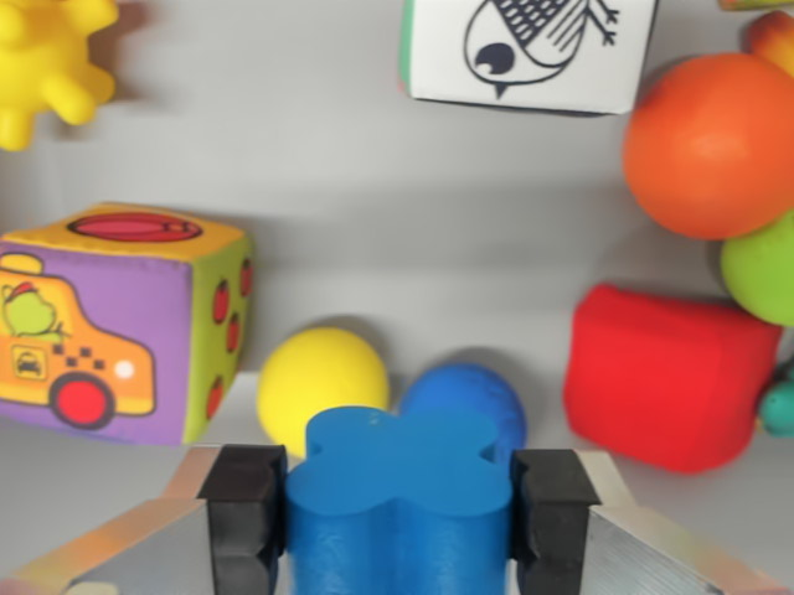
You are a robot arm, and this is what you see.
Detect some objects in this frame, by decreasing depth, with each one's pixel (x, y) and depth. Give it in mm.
1. blue ball: [475, 387]; 283 mm
2. red cube: [673, 384]; 278 mm
3. yellow ball: [318, 370]; 274 mm
4. green ball: [757, 268]; 264 mm
5. yellow spiky toy: [45, 65]; 241 mm
6. orange ball: [709, 151]; 231 mm
7. white bird print cube: [578, 56]; 208 mm

